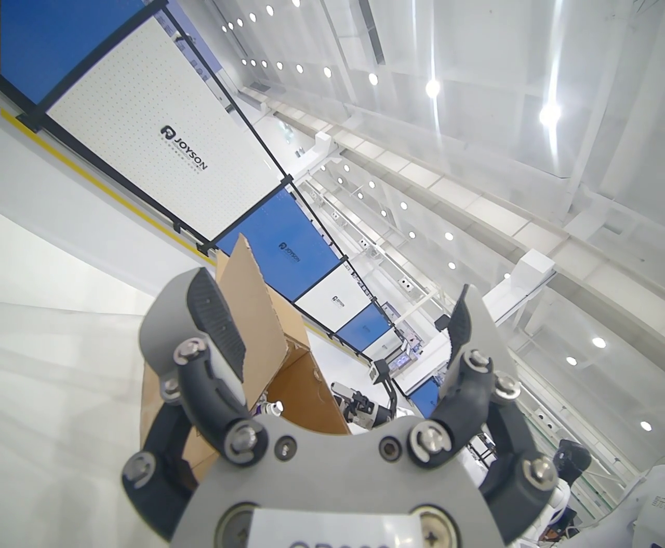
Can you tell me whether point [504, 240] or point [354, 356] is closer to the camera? Point [354, 356].
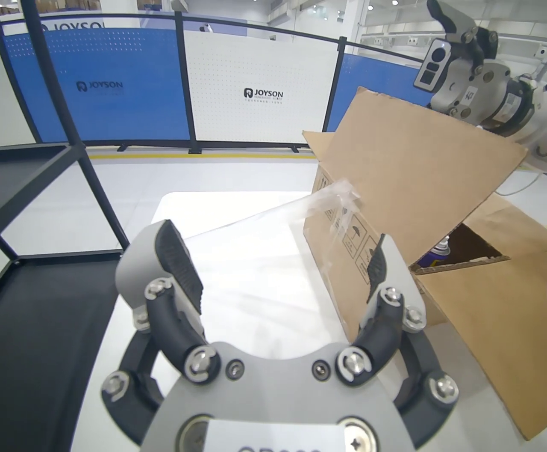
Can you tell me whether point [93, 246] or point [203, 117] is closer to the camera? Point [93, 246].
